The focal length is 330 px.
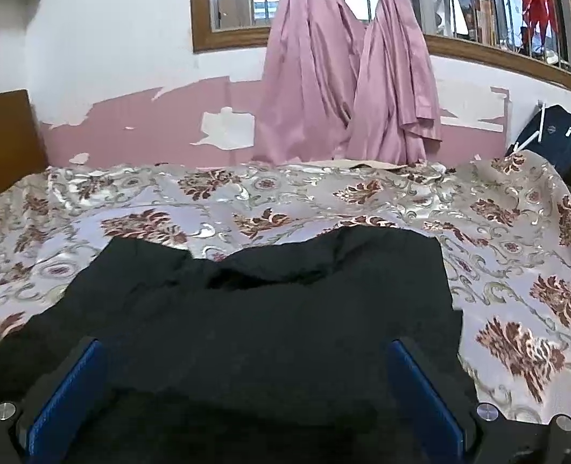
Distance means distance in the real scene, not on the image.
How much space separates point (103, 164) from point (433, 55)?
1.44m

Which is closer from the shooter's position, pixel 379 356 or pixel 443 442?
pixel 443 442

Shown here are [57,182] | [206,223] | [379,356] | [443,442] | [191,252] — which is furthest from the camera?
[57,182]

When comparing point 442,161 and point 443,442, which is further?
point 442,161

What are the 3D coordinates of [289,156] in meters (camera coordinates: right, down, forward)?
(0.017, -0.272, 1.193)

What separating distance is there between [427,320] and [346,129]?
3.090 feet

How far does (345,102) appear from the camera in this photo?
42.18 inches

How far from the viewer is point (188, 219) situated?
0.65 metres

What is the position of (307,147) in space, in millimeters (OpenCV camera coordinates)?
(81, -300, 1167)

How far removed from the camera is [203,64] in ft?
3.67

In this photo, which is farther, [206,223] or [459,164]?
[459,164]

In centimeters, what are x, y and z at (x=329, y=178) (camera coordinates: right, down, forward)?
(12.8, -15.5, 95.4)

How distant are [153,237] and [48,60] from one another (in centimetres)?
128.8

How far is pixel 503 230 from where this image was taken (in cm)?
75.4

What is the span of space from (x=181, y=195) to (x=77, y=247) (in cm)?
40.7

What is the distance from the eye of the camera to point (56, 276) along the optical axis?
422 millimetres

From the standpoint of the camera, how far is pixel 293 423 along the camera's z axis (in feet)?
0.67

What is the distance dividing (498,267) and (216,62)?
1115 mm

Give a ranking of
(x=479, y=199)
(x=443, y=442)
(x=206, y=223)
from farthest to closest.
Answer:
(x=479, y=199) → (x=206, y=223) → (x=443, y=442)

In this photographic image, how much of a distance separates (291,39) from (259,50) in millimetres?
132

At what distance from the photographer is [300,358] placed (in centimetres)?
25.0

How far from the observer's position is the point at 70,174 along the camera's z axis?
1091 mm

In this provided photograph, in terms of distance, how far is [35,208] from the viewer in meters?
0.93
